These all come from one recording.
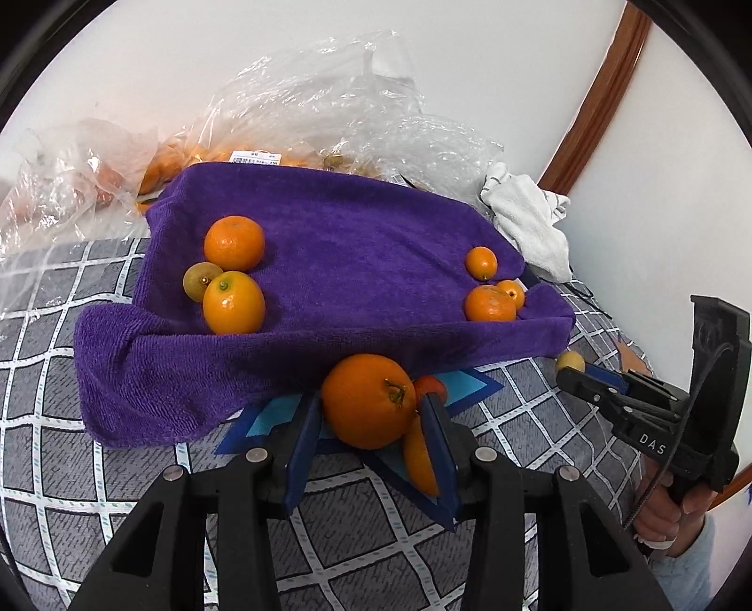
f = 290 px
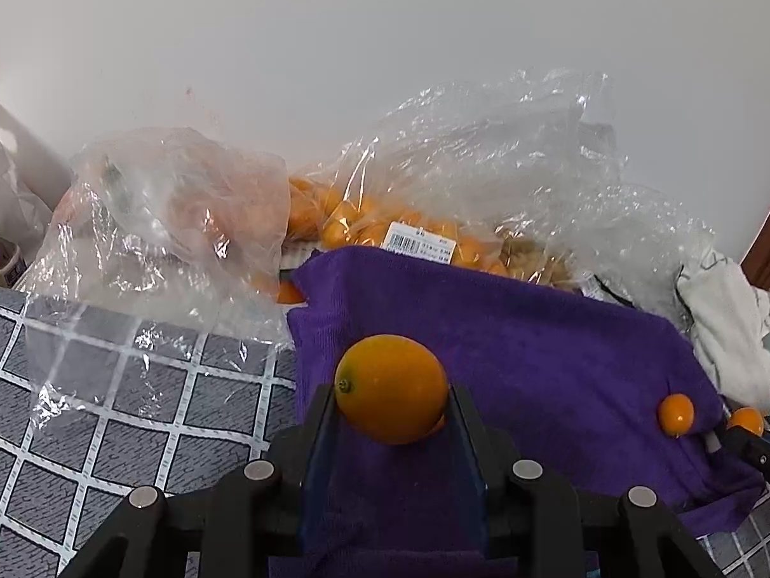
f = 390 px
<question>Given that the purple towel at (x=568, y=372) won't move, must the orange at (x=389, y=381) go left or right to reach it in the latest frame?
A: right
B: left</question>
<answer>A</answer>
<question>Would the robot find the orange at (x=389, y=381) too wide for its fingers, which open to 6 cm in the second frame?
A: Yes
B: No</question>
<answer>B</answer>
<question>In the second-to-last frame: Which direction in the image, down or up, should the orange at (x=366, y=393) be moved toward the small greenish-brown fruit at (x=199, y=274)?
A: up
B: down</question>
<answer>A</answer>
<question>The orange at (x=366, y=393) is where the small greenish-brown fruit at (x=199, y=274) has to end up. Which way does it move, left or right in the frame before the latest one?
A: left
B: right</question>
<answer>B</answer>
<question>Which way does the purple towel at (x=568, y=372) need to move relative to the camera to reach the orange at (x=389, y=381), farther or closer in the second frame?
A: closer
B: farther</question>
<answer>A</answer>
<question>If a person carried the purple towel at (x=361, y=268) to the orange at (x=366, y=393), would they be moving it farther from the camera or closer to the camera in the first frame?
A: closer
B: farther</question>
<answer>A</answer>
